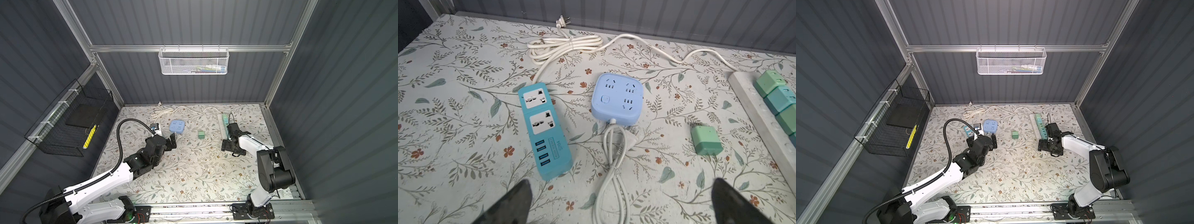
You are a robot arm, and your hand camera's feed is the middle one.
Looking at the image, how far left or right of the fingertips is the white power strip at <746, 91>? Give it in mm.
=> right by 293 millimetres
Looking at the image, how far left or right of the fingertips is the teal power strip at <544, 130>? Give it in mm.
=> left by 121 millimetres
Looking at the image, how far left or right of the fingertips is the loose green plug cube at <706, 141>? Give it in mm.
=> right by 157 millimetres
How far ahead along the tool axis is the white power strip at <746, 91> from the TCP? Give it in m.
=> 0.303 metres
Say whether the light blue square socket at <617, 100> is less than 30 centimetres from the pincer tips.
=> yes
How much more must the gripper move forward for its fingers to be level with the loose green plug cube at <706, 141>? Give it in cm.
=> 18.7 centimetres
